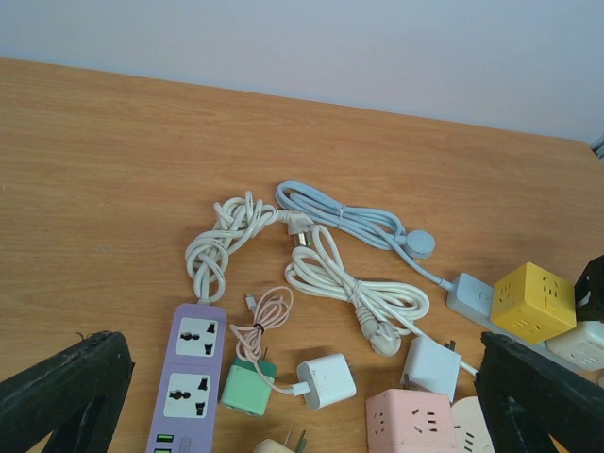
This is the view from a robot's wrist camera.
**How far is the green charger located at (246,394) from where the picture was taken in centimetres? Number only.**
32.1

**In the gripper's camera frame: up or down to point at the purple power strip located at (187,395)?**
down

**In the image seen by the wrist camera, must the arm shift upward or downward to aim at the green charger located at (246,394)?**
down

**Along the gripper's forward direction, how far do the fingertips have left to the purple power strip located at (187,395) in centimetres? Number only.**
14.0

